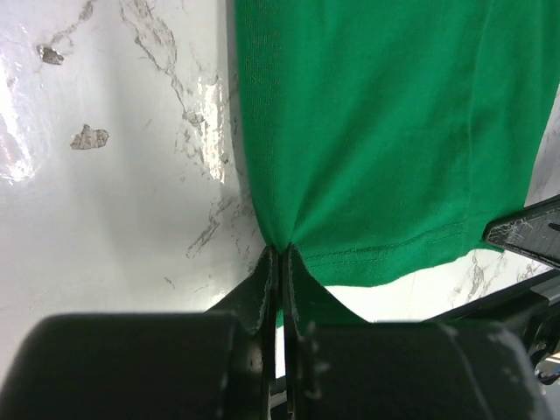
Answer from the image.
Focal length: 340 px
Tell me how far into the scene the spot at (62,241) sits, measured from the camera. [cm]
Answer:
About 11.5 centimeters from the camera.
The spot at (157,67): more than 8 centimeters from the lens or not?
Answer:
Yep
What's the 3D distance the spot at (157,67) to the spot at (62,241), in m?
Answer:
My estimate is 0.066 meters.
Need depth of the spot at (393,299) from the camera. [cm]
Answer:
Roughly 21.6 centimeters from the viewpoint.
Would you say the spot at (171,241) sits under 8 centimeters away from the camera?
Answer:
Nope
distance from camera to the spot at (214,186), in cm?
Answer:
It's roughly 13.3 centimeters from the lens.
